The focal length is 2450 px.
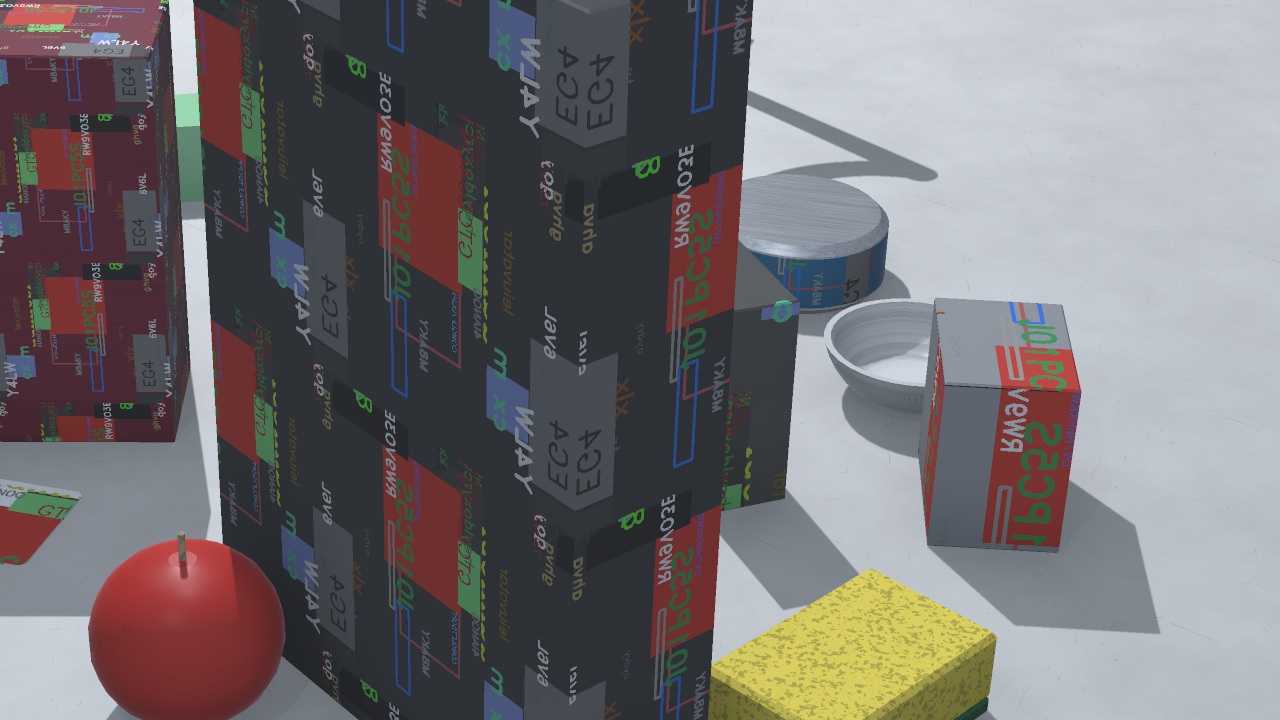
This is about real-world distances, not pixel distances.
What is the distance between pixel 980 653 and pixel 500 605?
0.187m

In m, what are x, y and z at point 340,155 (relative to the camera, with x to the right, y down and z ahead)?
(-0.091, -0.062, 0.746)

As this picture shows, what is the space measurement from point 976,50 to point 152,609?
75.2 centimetres

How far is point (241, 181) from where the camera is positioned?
79.8 centimetres

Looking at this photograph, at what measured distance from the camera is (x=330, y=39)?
2.398 ft

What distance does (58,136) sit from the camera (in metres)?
0.936

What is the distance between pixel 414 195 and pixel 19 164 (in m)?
0.280

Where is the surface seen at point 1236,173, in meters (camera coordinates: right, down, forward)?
(0.311, -0.097, 1.279)

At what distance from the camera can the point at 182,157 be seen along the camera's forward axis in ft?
3.907

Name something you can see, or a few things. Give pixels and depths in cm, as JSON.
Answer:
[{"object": "box", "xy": [997, 425], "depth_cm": 93.0}]

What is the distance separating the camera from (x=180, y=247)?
1.019 m

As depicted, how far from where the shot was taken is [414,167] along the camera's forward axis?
0.717 m

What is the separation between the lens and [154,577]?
0.816 metres

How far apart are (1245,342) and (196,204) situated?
19.88 inches

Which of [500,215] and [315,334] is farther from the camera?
[315,334]

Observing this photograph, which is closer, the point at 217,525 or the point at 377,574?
the point at 377,574

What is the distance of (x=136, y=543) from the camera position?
940 mm

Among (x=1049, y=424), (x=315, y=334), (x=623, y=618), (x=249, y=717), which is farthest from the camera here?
(x=1049, y=424)
